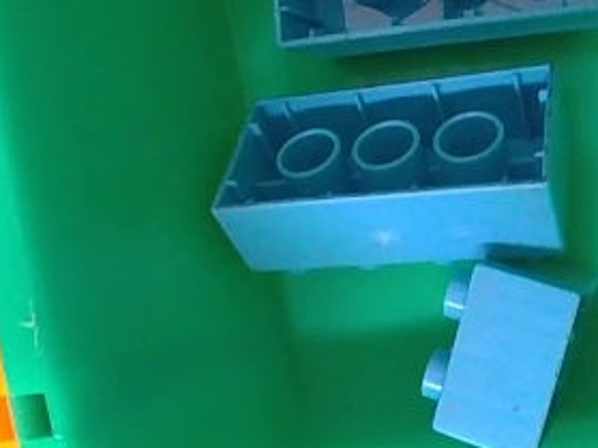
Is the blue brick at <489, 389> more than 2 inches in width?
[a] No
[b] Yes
[a]
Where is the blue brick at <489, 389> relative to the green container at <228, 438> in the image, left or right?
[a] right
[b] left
[a]
